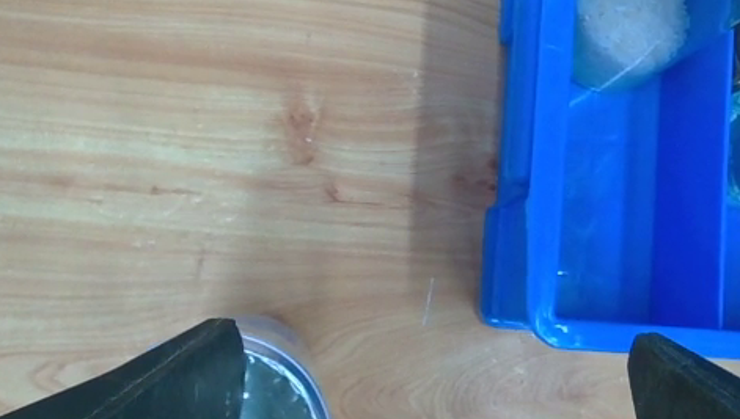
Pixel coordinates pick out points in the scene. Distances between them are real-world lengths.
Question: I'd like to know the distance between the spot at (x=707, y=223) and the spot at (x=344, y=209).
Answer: about 160 millimetres

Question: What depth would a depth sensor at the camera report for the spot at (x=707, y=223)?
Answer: about 278 millimetres

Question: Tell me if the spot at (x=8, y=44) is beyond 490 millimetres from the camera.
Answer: no

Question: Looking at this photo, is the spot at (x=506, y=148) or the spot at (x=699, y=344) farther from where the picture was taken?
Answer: the spot at (x=506, y=148)

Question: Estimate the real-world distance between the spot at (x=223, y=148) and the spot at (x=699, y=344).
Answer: about 214 millimetres

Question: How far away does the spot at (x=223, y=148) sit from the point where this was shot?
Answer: about 311 millimetres

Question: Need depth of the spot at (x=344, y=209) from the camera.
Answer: about 314 millimetres

